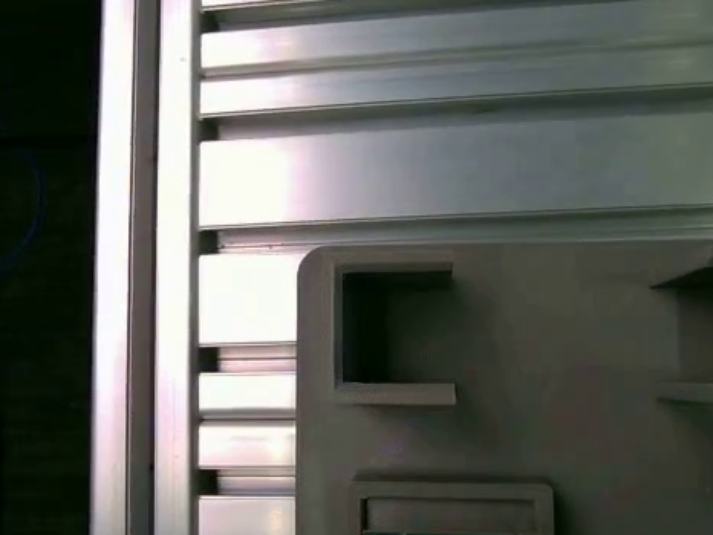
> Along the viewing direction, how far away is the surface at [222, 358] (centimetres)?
About 19.7 centimetres from the camera.
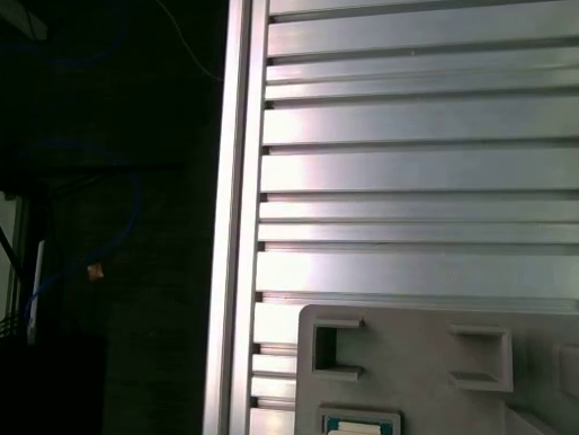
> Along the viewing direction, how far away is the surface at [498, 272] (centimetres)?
About 32.4 centimetres from the camera.
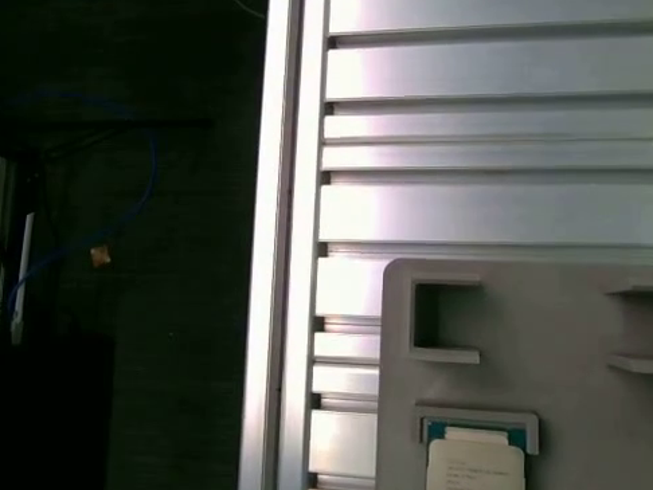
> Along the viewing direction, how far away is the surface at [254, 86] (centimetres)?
About 126.5 centimetres from the camera.
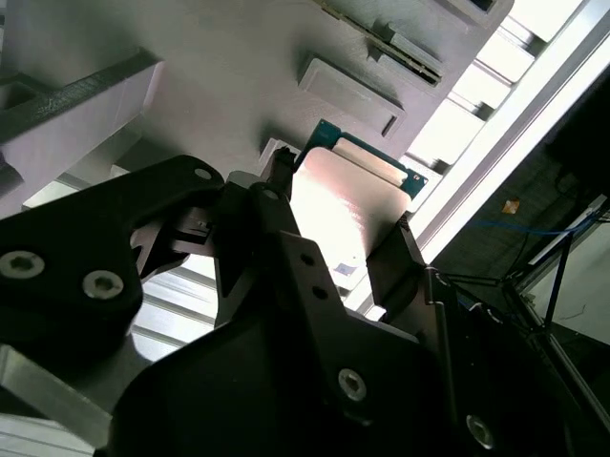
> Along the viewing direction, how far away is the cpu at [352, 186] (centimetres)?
About 14.3 centimetres from the camera.
